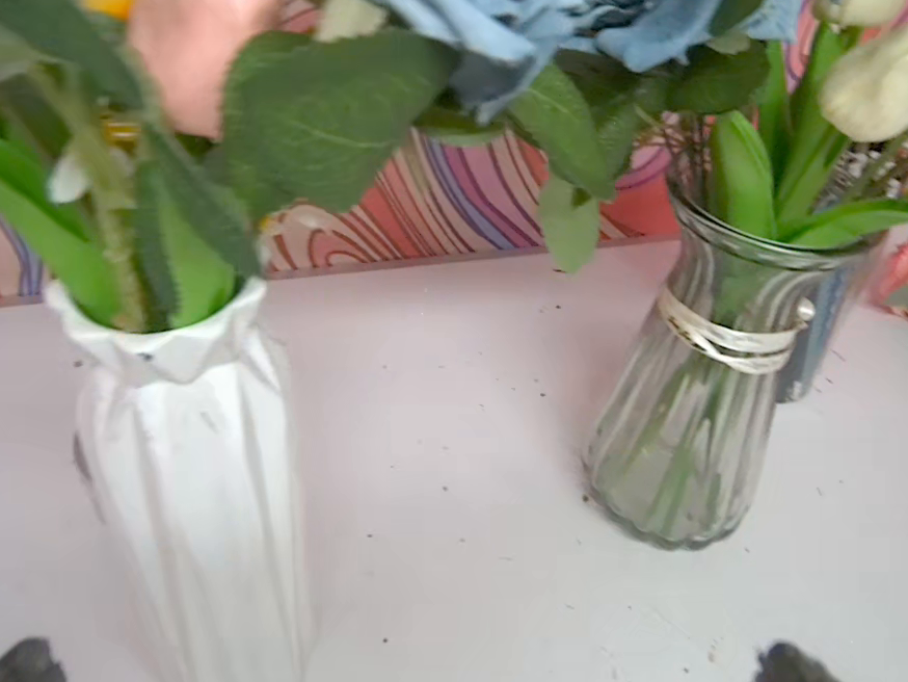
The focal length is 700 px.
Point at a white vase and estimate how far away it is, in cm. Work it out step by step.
Location: (190, 496)
Opposite edges: (99, 515), (298, 475)
Size in pixels = √((298 − 99)² + (515 − 475)²) = 203 px
Physical size ≈ 7.4 cm
Depth = focal length × physical size / size in pixels = 700 × 7.4 / 203 = 25.5 cm
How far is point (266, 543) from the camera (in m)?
0.274
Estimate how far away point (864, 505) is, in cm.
45.0
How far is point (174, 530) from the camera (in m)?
0.247
